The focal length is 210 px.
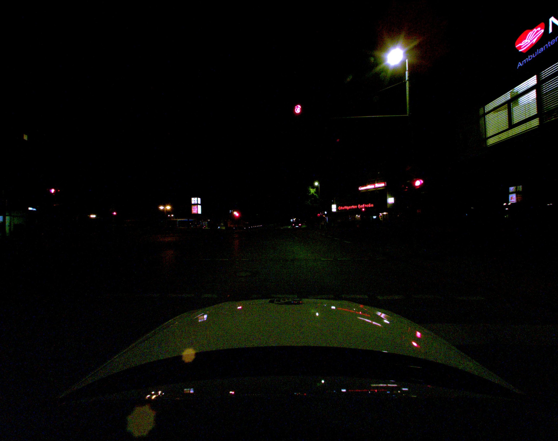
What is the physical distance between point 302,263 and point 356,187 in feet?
109

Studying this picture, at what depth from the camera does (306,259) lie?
8192 millimetres

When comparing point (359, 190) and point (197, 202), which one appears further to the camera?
point (359, 190)

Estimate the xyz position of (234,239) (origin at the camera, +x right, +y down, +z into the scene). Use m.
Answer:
(-4.24, 1.79, 18.36)

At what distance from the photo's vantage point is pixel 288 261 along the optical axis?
7993 millimetres

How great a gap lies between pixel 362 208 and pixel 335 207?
1139 centimetres

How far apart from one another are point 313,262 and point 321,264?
424 millimetres

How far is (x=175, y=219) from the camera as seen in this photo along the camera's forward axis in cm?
4969

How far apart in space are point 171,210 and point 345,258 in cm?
2801

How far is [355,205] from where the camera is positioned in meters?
37.2

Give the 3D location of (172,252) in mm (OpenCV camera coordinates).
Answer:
(-6035, 1764, 11384)

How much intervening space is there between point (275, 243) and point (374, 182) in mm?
27007

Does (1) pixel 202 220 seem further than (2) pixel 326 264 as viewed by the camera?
Yes

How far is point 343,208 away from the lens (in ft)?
128

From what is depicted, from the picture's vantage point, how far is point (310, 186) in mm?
37937

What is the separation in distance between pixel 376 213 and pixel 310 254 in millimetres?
31384

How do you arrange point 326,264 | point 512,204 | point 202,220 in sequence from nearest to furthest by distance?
1. point 326,264
2. point 512,204
3. point 202,220

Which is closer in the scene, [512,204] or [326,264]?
[326,264]

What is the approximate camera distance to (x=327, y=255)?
926cm

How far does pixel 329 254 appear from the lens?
944 centimetres

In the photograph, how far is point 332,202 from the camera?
4685 cm

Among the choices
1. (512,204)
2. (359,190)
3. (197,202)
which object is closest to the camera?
(512,204)

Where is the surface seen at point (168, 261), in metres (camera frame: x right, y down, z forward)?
(-4.50, 1.64, 8.19)
